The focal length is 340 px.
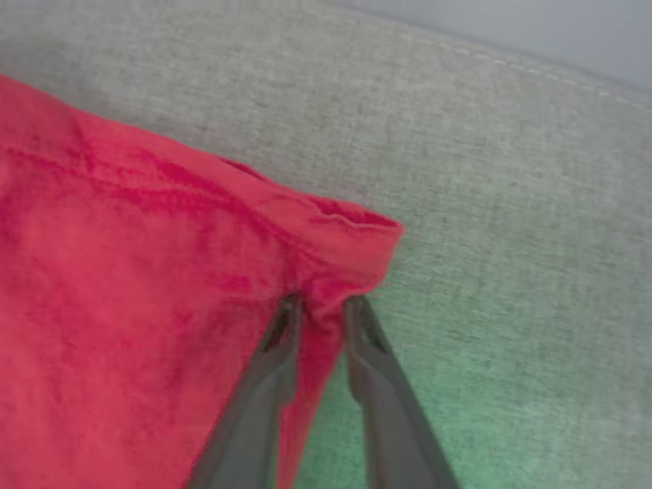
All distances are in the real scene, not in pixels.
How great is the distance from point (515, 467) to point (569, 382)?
0.112 feet

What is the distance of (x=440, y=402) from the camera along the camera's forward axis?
0.369ft

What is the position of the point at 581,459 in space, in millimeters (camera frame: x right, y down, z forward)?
(88, 74, 114)

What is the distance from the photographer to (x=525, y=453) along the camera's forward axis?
0.114 metres

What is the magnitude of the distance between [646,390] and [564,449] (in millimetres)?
35

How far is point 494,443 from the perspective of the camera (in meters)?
0.113

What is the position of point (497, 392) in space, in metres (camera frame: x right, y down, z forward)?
(0.058, 0.050, 0.114)

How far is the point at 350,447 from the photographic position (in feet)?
0.341

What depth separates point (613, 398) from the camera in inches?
4.55

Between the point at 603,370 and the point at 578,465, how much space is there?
0.034 meters

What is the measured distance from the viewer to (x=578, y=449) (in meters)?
0.114

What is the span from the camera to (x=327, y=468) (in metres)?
0.103

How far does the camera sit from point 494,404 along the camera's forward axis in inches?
4.49

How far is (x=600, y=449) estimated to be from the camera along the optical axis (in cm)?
11.4

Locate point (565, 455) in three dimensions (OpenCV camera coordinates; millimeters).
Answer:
(82, 72, 114)
